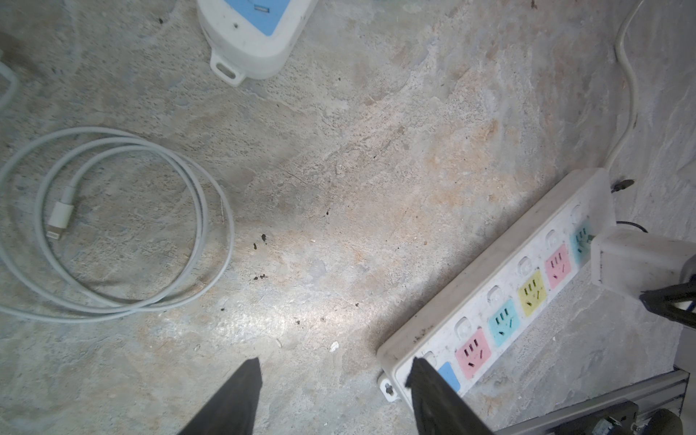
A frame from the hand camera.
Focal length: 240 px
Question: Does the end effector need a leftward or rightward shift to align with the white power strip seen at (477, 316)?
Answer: Right

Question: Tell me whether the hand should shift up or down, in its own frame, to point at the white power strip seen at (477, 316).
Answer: Down

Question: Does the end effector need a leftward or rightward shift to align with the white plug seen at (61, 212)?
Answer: Left

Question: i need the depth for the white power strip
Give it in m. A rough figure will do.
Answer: 0.22 meters

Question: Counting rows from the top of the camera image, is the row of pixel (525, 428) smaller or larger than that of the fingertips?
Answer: Larger

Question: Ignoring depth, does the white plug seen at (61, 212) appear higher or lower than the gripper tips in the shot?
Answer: Higher

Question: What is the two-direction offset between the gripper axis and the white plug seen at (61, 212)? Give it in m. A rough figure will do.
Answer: Left by 0.14 meters, up by 0.04 meters

